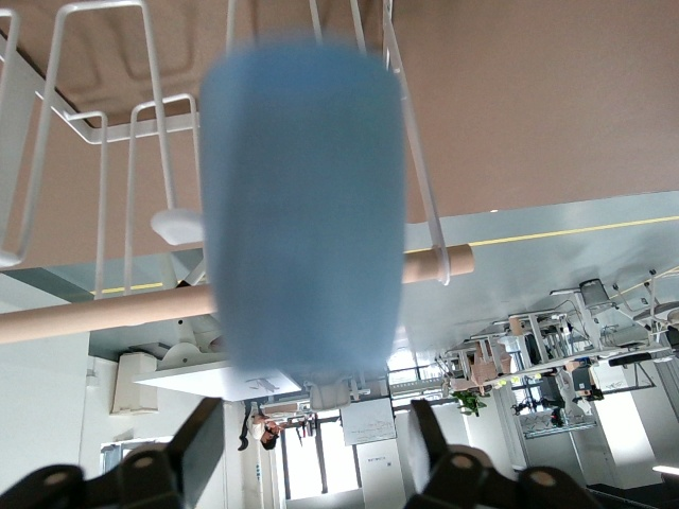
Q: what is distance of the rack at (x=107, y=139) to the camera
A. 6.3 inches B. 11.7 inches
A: B
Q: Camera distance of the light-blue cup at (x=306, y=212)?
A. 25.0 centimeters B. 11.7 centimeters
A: B
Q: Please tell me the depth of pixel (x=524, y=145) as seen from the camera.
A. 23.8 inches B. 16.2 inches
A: B
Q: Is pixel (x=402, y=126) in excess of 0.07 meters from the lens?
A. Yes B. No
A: A
